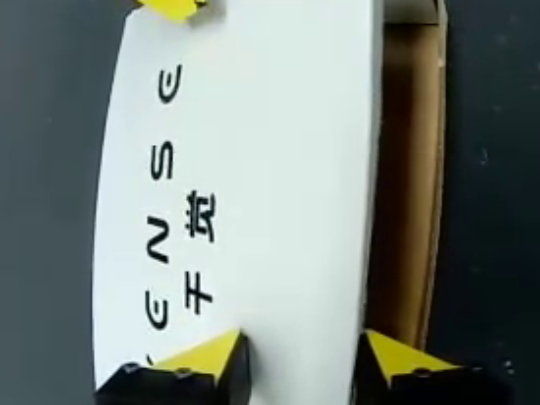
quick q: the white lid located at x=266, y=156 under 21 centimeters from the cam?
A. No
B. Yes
B. Yes
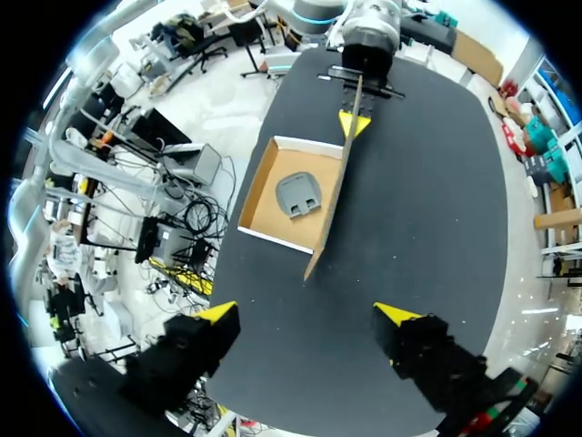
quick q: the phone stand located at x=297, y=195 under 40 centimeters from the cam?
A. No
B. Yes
B. Yes
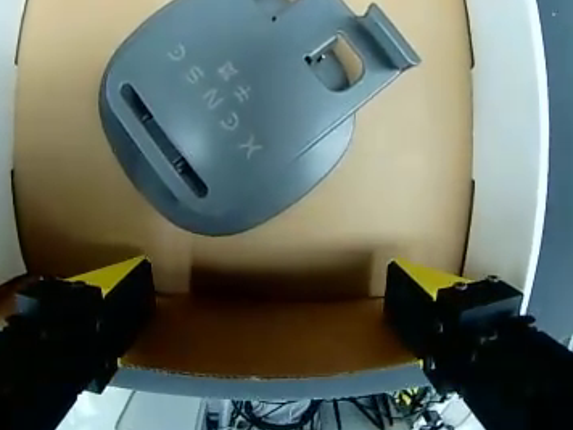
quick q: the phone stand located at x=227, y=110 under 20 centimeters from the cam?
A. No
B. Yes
B. Yes
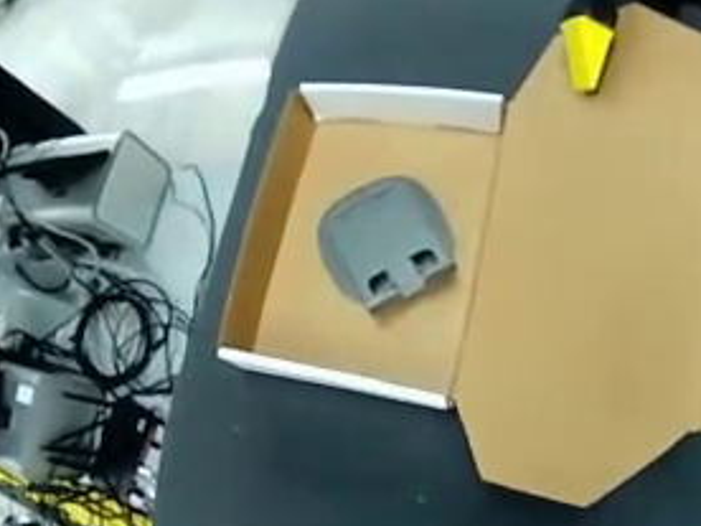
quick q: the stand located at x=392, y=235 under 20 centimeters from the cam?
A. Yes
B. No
B. No
